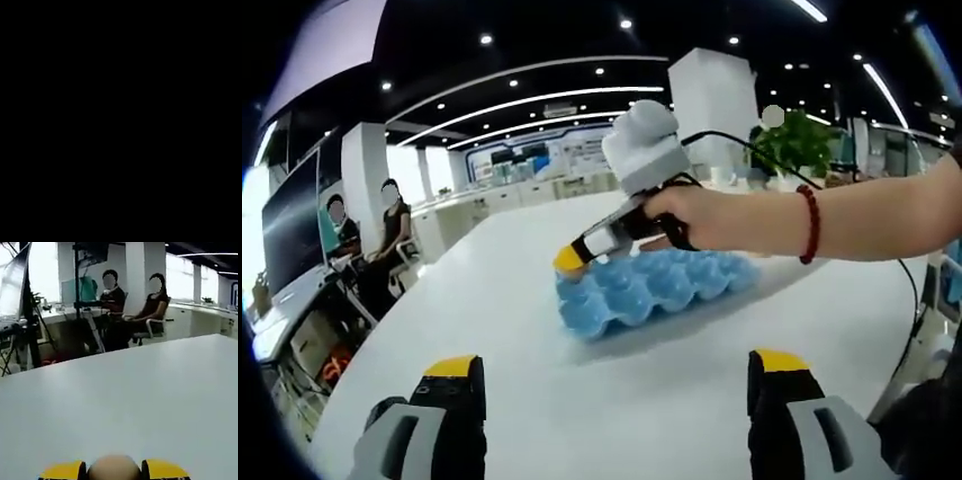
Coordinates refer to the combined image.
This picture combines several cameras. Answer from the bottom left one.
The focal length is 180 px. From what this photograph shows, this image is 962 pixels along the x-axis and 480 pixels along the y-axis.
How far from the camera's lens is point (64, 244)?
12.336ft

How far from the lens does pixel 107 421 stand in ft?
0.800

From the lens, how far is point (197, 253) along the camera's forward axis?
4.895 m

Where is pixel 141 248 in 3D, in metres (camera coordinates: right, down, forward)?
(0.540, -2.728, 3.668)

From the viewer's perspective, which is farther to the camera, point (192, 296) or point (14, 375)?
point (192, 296)

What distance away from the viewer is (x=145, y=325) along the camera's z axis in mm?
2132

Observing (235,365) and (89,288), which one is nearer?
(235,365)

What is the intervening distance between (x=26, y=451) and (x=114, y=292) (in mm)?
2550

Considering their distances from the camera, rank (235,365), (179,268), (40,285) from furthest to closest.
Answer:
1. (179,268)
2. (40,285)
3. (235,365)

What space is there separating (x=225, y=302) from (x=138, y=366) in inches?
293.84

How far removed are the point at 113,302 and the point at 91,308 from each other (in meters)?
0.398

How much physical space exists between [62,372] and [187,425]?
0.300 m

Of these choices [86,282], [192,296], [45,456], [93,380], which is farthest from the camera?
[192,296]

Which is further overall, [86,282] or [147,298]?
[147,298]

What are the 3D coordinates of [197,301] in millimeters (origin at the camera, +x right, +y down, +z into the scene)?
(2940, -2297, 6076)

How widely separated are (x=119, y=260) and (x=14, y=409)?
537.6 cm

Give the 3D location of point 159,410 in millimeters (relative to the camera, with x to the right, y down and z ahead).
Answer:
(65, 77, 269)

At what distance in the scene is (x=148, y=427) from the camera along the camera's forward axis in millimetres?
231

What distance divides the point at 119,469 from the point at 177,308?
10.875ft

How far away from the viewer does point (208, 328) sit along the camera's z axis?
3.097 metres

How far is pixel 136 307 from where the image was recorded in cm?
434.1

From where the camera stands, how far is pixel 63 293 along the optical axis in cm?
368.8

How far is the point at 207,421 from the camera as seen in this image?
23.7cm
